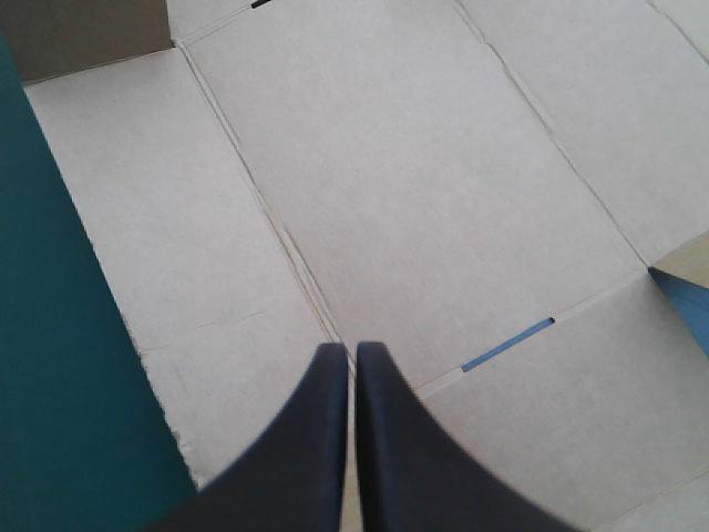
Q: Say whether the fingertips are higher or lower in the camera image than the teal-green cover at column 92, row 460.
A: higher
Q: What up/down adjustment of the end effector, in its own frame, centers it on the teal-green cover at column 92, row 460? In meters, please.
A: down: 0.159 meters
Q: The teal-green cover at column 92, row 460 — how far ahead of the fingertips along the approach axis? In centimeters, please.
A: 15.1 centimeters
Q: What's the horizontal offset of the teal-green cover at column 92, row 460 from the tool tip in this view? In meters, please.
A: left: 0.147 meters
